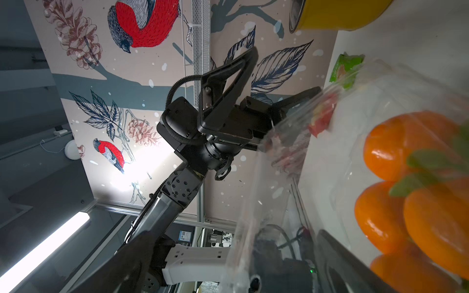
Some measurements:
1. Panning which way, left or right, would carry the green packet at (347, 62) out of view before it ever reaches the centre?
left
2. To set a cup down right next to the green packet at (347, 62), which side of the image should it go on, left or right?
right
